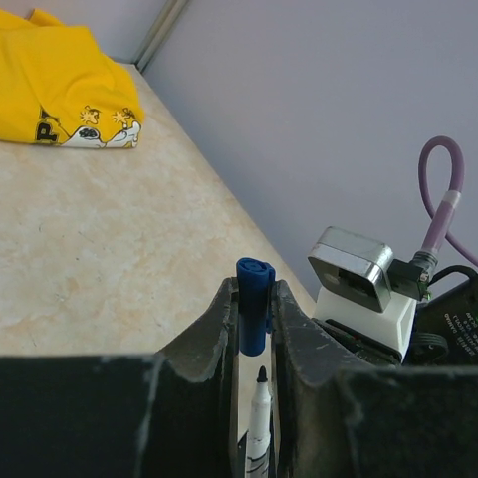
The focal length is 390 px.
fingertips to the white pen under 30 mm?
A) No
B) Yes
A
